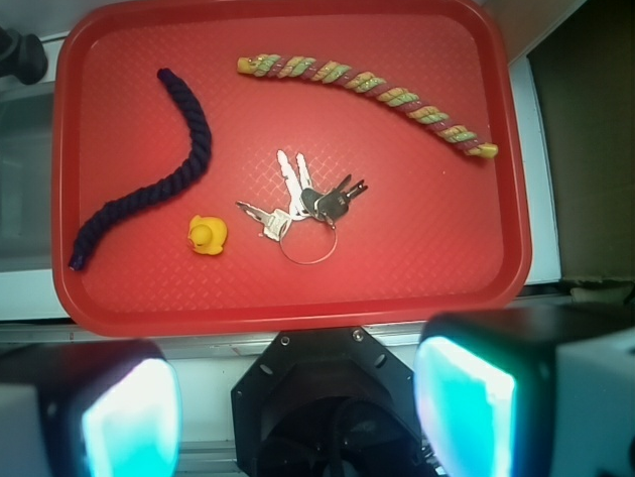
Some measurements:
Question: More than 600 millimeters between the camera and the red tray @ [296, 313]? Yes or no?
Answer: No

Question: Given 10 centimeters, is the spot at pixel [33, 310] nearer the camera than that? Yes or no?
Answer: No

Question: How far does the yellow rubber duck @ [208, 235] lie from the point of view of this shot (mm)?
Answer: 256 millimeters

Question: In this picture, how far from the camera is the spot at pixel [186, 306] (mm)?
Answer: 266 millimeters

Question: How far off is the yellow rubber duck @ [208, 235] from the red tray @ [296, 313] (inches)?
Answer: 3.7 inches

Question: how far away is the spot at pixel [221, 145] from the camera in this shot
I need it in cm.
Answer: 28.0 centimeters

